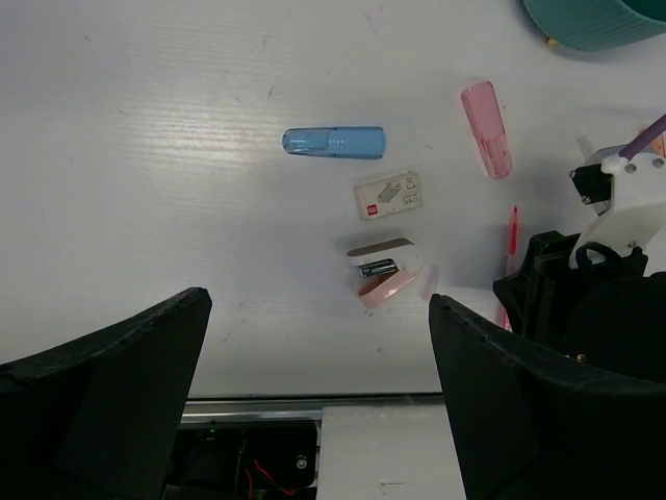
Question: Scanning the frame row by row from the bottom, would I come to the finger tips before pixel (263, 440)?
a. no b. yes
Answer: a

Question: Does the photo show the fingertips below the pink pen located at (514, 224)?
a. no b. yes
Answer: b

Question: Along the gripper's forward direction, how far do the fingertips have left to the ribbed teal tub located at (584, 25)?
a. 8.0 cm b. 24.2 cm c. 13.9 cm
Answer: b

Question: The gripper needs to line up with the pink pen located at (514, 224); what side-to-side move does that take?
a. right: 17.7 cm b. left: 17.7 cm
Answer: a

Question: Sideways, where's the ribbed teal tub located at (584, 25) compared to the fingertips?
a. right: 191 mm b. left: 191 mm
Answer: a

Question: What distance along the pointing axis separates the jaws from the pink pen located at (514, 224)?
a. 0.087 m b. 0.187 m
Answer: b

